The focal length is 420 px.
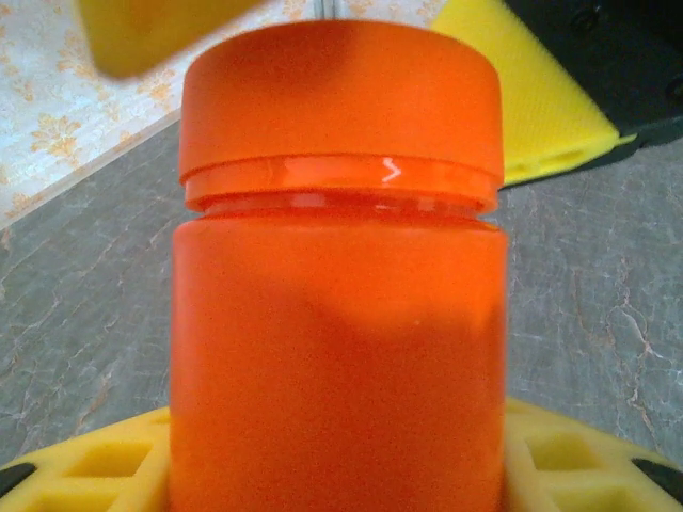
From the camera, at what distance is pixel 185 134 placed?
0.209 ft

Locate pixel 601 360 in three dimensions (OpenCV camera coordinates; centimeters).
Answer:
(19.0, 7.4, 29.9)

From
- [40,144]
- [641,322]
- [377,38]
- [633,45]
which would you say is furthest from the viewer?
[40,144]

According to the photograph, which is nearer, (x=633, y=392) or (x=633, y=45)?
(x=633, y=45)

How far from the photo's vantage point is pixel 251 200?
0.059 meters

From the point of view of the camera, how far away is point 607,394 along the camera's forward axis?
28.3 cm

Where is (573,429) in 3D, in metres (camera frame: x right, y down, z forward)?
(0.039, 0.028, 0.067)

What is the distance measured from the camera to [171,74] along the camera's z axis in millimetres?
563

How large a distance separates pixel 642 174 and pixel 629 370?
0.769ft

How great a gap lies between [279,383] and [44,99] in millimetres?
542

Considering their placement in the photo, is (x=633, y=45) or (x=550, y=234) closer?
(x=633, y=45)

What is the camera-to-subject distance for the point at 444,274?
0.181 ft

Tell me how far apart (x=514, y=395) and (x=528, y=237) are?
0.505 ft

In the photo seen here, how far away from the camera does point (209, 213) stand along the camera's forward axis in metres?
0.064

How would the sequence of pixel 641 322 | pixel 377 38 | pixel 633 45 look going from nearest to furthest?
pixel 377 38, pixel 633 45, pixel 641 322

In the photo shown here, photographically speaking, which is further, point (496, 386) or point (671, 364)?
point (671, 364)

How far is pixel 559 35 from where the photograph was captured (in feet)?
0.315

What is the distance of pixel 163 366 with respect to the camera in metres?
0.319

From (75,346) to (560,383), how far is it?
37.0 centimetres

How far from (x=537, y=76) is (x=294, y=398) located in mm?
91

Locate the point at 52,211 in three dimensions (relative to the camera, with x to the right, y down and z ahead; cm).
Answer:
(-30.5, -4.9, 44.8)

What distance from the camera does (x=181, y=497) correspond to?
6.1 cm

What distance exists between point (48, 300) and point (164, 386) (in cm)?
15.3
